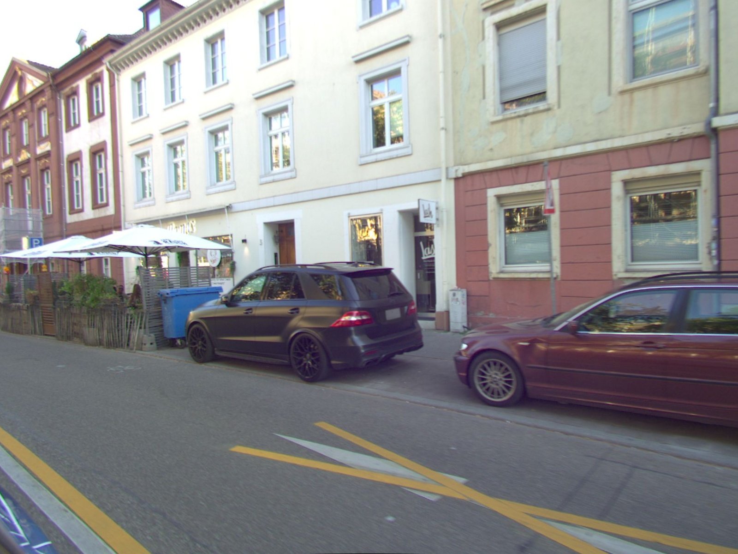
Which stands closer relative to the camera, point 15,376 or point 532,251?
point 15,376

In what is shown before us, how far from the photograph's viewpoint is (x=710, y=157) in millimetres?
7422

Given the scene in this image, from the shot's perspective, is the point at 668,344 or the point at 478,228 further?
the point at 478,228

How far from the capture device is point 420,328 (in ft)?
23.8

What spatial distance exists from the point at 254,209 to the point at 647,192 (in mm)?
10608

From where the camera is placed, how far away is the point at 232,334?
7.88 m

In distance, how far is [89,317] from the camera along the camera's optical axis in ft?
38.1

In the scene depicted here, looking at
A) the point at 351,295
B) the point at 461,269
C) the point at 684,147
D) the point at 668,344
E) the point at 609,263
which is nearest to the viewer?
the point at 668,344

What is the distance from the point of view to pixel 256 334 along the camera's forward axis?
24.3 ft

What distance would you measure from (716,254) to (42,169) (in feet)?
91.9

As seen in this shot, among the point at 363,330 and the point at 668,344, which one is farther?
the point at 363,330

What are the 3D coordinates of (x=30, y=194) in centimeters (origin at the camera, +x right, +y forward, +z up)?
(-1838, 2499, 435)

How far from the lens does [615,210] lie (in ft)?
27.3

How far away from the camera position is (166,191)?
17.4 m

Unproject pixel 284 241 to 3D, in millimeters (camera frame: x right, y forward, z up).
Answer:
(-2660, 14579, 1105)

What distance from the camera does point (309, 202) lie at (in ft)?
42.8

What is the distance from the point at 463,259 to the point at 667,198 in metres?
5.72

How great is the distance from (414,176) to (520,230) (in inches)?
118

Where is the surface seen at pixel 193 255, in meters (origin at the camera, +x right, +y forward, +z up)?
(-6.27, 16.43, 0.74)

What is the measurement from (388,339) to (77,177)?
2246cm

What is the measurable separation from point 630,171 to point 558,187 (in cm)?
125

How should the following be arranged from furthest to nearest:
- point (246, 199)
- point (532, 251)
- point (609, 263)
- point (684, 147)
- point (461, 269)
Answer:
point (246, 199) > point (461, 269) > point (532, 251) > point (609, 263) > point (684, 147)

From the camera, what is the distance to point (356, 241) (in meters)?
12.5
